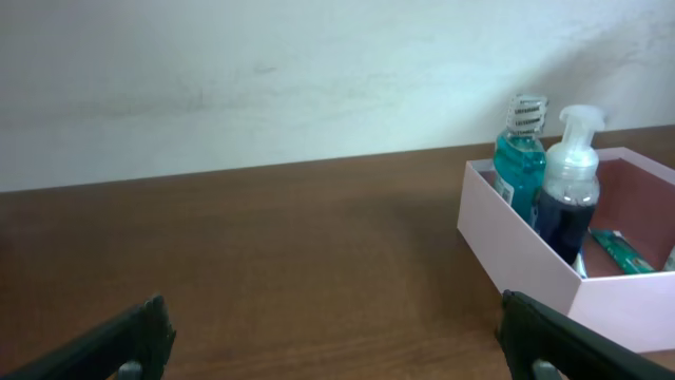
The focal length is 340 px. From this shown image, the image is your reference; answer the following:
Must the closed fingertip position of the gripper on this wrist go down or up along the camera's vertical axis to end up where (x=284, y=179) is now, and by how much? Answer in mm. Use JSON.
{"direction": "up", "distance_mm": 52}

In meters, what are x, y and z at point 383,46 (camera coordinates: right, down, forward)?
(0.073, -0.235, 0.559)

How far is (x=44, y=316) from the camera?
349mm

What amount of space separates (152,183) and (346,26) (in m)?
0.425

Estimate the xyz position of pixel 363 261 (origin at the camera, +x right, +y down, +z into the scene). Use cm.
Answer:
(2.8, 8.0, 39.2)

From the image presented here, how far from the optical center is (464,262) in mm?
380

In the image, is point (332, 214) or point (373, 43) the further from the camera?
point (373, 43)

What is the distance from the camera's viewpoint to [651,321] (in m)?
0.251

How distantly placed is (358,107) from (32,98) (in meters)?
0.526

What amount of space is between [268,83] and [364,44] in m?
0.170

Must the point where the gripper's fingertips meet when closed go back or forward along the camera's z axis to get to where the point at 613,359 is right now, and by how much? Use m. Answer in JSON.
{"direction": "back", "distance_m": 0.036}

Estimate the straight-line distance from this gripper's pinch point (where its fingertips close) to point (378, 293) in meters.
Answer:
0.266

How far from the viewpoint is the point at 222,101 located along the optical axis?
1.891 feet

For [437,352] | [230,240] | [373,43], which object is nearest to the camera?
[437,352]

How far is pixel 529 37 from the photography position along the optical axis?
574 mm

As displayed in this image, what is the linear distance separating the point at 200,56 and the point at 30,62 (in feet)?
0.828

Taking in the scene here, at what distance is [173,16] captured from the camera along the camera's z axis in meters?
0.506

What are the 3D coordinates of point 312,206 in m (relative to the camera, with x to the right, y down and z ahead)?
(-0.038, 0.023, 0.503)

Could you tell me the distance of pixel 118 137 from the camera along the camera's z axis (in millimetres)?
584

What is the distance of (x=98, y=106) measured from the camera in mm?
555

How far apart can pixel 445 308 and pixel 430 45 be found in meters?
0.429

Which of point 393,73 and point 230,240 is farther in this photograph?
point 393,73

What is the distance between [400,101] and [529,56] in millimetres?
237

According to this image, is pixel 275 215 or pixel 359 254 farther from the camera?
pixel 275 215

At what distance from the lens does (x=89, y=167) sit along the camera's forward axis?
60.4cm

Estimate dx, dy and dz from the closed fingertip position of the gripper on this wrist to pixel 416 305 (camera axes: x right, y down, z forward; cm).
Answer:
(7.6, 7.8, 23.8)

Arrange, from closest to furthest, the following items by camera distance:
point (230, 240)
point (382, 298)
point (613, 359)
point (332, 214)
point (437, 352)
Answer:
1. point (613, 359)
2. point (437, 352)
3. point (382, 298)
4. point (230, 240)
5. point (332, 214)
